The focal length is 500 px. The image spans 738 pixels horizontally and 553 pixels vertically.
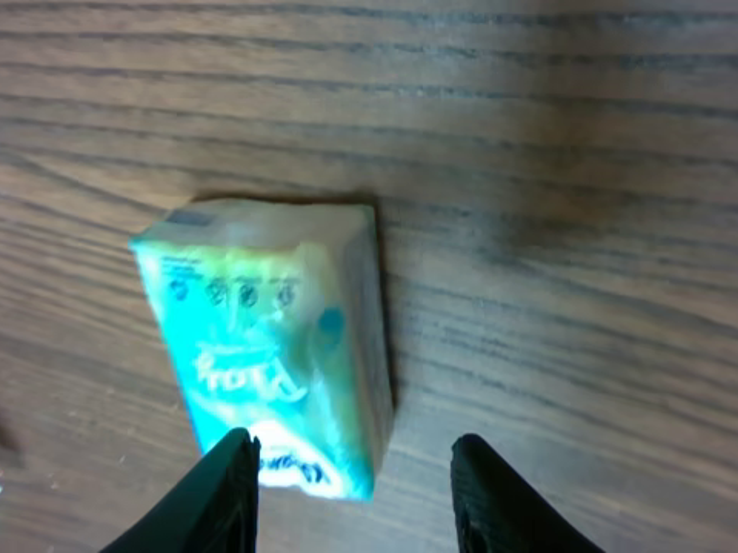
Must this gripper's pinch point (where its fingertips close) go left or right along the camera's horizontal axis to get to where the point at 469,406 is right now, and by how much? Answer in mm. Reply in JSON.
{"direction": "right", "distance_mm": 28}

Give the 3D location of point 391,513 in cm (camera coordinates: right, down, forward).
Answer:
(0.8, 8.1, 16.9)

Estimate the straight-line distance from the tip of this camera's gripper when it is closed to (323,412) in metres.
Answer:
0.020

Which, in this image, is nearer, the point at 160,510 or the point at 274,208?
the point at 160,510

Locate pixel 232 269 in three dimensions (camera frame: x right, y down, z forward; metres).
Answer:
(-0.028, -0.001, 0.101)

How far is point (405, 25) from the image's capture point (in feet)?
0.317

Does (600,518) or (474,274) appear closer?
(474,274)

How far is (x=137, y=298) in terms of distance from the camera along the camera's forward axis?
15.3cm

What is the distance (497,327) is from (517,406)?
25 millimetres

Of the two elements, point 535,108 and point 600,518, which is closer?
point 535,108

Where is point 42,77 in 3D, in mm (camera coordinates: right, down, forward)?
(-82, -50, 124)

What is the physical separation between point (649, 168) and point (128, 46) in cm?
11.6

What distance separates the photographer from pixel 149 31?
0.111 metres

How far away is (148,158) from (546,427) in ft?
0.415

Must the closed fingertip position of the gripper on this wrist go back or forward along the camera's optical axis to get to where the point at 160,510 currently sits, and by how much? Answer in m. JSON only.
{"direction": "back", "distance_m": 0.030}

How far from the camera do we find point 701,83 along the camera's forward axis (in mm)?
88

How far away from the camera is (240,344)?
0.351 feet

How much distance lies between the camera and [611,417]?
0.127 meters

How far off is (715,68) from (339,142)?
0.072 metres

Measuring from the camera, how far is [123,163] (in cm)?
13.0

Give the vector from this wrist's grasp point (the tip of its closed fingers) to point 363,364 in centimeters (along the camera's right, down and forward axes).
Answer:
(-0.1, -1.4, 2.2)

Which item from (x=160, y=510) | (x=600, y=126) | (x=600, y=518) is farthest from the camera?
(x=600, y=518)

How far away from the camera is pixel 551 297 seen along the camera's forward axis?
0.379ft

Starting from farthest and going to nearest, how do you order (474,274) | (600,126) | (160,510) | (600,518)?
(600,518) → (474,274) → (600,126) → (160,510)

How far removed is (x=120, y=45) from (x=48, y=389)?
0.454 ft

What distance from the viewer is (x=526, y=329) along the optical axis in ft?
0.398

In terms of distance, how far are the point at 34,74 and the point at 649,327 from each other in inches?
6.35
